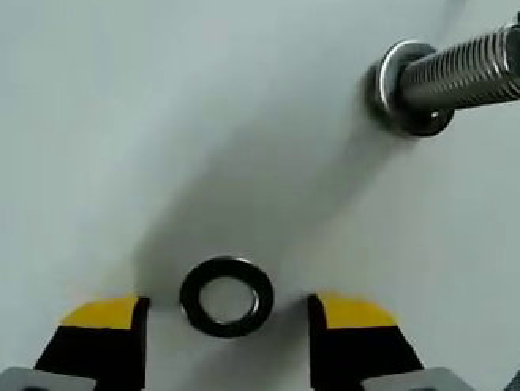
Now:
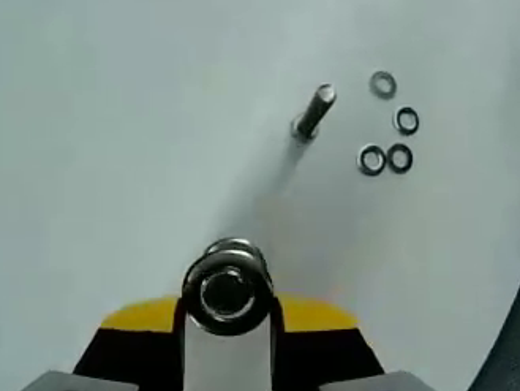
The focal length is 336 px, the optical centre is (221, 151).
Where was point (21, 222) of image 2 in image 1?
out of view
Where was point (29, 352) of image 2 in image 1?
[19, 215]
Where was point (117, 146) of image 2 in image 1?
out of view
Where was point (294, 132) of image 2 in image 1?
out of view
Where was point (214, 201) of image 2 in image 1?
[384, 0]
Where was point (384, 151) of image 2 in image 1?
out of view
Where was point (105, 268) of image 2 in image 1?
[204, 60]
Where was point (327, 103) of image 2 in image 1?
out of view
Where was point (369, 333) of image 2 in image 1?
[511, 226]
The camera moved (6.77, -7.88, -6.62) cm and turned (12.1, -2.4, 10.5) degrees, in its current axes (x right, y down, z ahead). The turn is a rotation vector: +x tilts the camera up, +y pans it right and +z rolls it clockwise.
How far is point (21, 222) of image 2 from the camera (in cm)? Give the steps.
Same point in image 1: out of view, so can't triangulate
Depth by eye ≈ 20.0 cm
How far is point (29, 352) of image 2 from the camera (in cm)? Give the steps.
Same point in image 1: (19, 215)
Lens distortion: too large to triangulate
Depth by eye ≈ 18.1 cm
